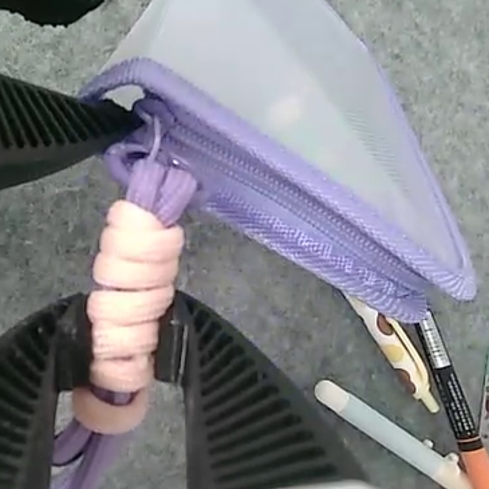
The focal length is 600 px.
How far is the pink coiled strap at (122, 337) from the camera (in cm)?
12.5
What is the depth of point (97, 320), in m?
0.123
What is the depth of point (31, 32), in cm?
31.2
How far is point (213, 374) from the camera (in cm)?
10.7
